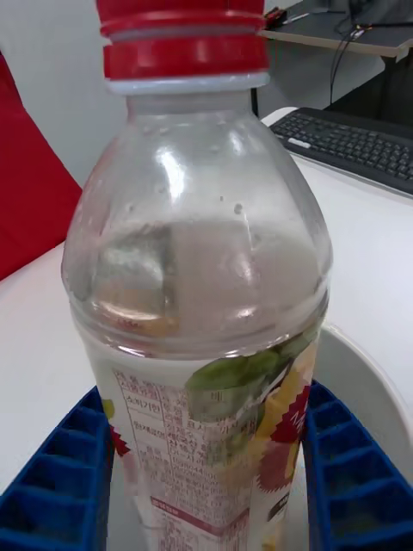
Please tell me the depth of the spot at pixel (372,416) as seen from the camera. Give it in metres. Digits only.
0.22
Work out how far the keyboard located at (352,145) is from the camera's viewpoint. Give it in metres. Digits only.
0.70
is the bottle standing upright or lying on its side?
standing upright
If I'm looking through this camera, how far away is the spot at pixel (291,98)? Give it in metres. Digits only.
1.91
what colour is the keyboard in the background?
black
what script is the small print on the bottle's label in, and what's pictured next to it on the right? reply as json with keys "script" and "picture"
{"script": "korean", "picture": "green leaves"}
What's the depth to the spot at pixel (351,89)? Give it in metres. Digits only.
2.15
